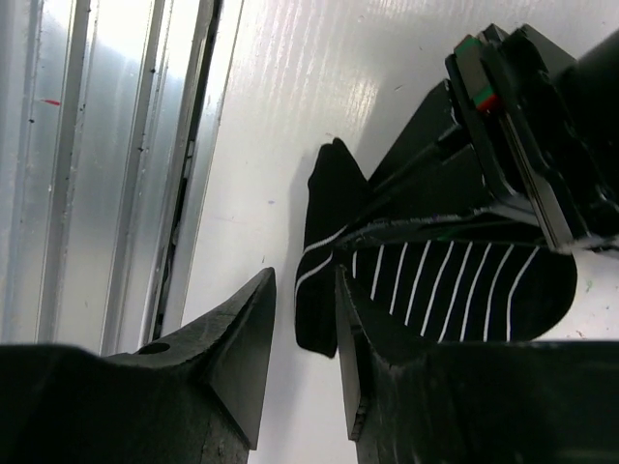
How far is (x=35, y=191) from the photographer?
0.544 feet

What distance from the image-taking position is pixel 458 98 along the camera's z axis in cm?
12.3

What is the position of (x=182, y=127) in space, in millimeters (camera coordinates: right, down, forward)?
(-60, -46, 169)

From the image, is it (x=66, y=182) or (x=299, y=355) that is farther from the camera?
(x=299, y=355)

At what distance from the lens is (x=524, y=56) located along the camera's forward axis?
0.396ft

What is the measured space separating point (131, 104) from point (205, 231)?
64 mm

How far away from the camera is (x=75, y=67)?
0.157 metres

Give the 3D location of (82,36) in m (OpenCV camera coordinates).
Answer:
(-0.097, -0.080, 0.155)

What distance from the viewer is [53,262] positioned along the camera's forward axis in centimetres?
17.4

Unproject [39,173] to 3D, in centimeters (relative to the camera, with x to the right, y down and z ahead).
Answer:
(-12.2, -2.5, 16.4)

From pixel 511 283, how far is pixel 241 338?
0.513 feet

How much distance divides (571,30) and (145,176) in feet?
0.691

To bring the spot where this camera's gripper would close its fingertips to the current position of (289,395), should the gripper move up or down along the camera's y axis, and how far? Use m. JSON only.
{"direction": "down", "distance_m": 0.072}

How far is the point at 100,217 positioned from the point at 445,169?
15.0cm

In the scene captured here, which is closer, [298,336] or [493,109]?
[493,109]

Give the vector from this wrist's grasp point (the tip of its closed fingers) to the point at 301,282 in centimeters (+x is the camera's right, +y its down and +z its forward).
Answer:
(-0.2, 0.5, 2.4)

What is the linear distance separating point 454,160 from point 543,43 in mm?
51

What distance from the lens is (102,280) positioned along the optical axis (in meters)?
0.180

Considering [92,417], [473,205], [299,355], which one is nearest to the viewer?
[92,417]

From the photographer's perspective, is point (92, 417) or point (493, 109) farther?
point (493, 109)

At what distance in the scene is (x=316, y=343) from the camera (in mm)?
179

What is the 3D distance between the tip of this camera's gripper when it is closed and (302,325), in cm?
3.8

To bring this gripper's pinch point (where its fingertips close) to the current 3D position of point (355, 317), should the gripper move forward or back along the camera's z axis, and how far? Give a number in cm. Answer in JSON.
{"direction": "back", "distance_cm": 5.5}

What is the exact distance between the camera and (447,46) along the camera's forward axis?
0.572ft

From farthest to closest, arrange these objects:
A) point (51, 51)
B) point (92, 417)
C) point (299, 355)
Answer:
point (299, 355) → point (51, 51) → point (92, 417)

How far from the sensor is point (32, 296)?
0.579 feet

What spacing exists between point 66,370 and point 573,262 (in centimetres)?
22.5
